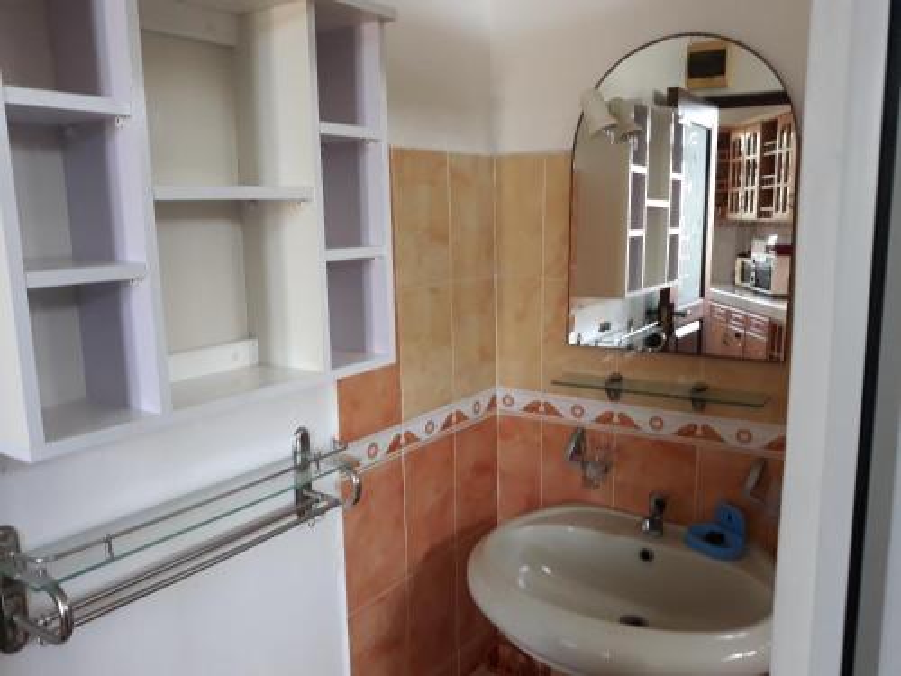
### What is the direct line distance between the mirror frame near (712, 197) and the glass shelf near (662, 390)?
0.42m

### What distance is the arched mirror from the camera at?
2.32m

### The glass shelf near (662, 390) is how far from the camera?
2.40m

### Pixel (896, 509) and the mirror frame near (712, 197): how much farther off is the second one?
1.18m

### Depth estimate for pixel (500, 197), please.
2.54m

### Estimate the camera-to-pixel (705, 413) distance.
2.36m

